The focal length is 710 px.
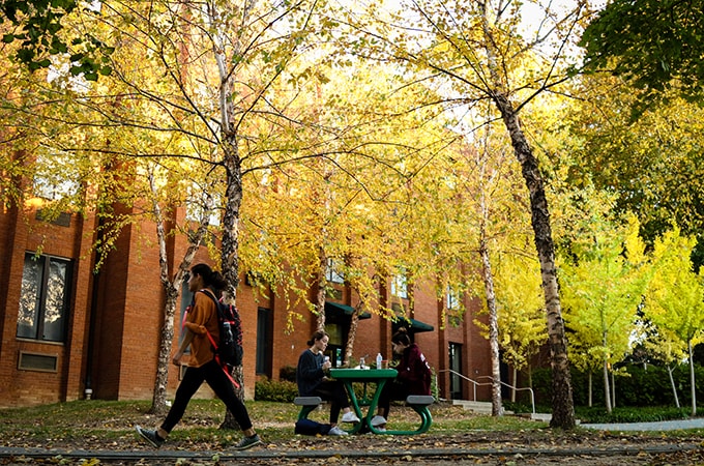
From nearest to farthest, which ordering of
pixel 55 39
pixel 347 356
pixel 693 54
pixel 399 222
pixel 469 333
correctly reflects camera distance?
pixel 55 39 → pixel 693 54 → pixel 399 222 → pixel 347 356 → pixel 469 333

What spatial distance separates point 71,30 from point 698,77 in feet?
34.1

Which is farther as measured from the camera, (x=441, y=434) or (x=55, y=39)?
(x=441, y=434)

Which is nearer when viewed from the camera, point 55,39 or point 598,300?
point 55,39

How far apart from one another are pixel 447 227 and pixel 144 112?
7605mm

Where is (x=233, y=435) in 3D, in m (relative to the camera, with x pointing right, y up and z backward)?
(-1.52, -2.59, -9.13)

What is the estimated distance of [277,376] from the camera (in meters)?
24.2

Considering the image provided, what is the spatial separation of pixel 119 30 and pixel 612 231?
55.3 feet

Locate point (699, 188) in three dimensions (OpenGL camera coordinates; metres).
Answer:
(8.79, 1.11, -18.05)

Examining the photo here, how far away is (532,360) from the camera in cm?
3544

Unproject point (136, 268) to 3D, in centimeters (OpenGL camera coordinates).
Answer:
(-602, -100, -1991)

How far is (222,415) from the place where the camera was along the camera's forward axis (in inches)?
606

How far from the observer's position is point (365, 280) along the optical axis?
63.4ft

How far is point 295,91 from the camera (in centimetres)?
2056

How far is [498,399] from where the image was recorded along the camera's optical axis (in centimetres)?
2091

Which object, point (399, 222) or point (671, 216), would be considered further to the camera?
point (671, 216)

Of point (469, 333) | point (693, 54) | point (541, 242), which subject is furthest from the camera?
point (469, 333)

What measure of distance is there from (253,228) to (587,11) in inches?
304

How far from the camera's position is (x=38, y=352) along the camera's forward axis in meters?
18.4

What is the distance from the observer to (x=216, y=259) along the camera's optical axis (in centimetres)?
1775

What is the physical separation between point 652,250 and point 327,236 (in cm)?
1936

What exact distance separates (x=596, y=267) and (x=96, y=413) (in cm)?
1571

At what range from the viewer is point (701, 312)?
22203 millimetres
